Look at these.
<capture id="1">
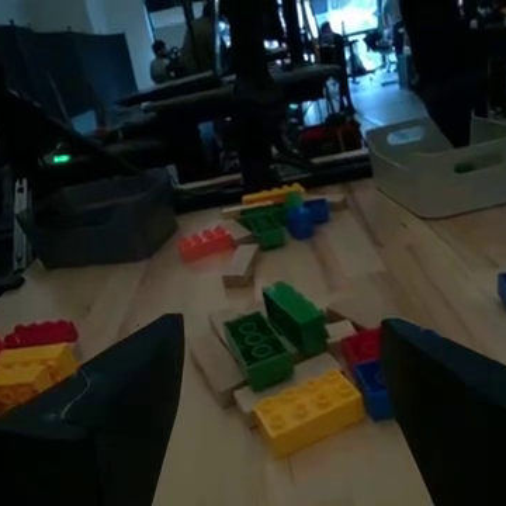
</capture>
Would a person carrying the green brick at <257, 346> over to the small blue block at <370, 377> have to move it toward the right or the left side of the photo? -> Right
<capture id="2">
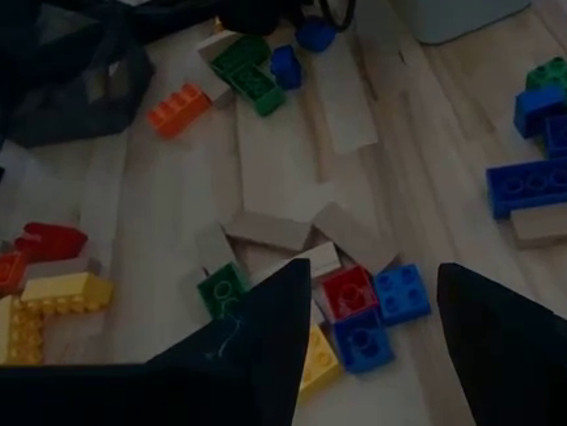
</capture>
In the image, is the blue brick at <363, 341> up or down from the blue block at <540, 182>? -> Down
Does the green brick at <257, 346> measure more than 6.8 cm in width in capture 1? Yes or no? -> No
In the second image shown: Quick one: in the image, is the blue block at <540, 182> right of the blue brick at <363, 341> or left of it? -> Right
